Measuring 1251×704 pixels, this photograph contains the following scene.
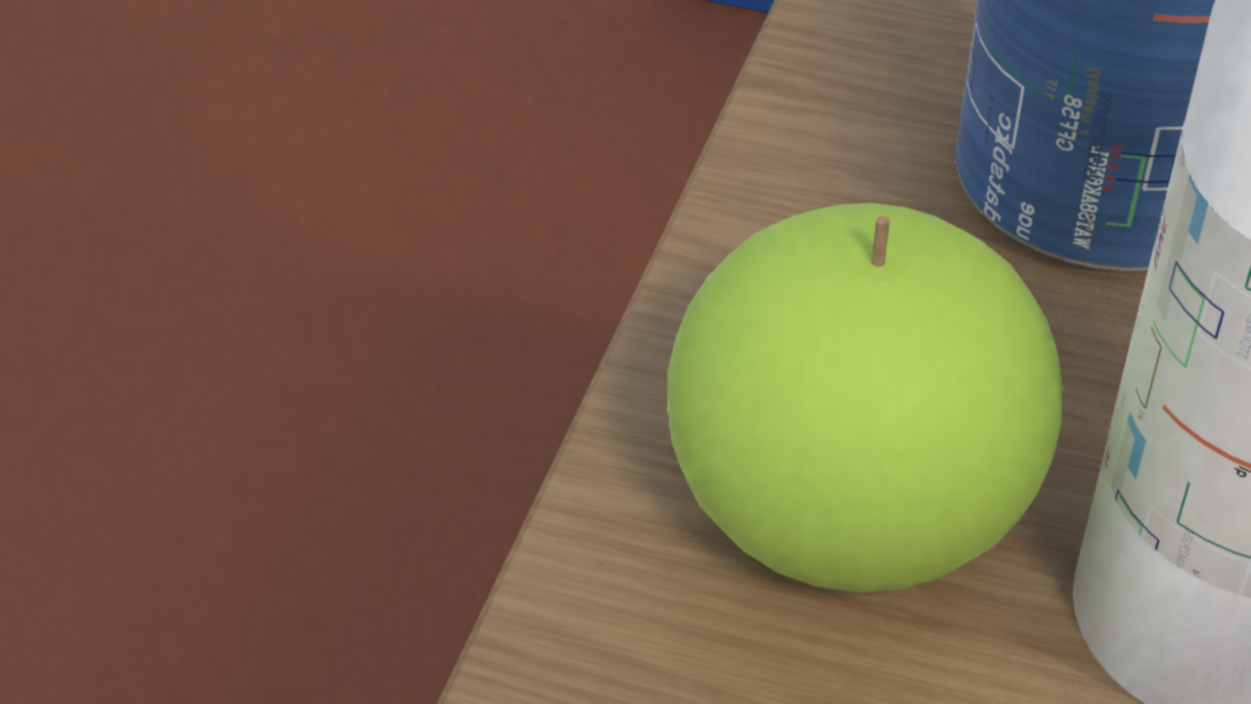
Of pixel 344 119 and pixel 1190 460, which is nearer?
pixel 1190 460

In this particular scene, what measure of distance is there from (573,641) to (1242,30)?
0.176m

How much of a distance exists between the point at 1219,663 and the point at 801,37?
23.0 centimetres

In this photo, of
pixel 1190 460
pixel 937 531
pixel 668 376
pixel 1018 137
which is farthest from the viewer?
pixel 1018 137

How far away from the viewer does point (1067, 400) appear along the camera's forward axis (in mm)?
447

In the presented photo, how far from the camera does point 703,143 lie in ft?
5.741

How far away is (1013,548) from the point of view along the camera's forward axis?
1.370 feet

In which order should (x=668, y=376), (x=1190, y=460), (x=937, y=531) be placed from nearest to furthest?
(x=1190, y=460) < (x=937, y=531) < (x=668, y=376)

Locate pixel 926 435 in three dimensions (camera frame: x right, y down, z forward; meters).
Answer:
(0.053, 0.015, 0.362)

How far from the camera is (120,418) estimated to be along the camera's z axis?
4.981 ft

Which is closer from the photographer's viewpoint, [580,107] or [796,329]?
[796,329]

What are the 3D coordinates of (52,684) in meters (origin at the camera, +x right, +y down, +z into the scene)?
(-0.379, 0.220, 1.346)

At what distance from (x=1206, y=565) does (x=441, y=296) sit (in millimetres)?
1282

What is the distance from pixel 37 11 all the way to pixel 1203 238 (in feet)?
5.634

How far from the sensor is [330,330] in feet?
5.202

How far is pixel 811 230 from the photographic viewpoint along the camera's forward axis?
1.260 feet

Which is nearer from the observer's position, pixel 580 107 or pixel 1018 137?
pixel 1018 137

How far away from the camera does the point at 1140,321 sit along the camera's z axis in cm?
35.4

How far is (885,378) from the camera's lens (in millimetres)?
362

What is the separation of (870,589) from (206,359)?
1.230 metres

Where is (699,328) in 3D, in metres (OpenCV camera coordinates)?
(0.014, -0.004, 0.385)

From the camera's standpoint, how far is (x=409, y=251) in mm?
1651

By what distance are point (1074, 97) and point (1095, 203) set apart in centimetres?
2.8
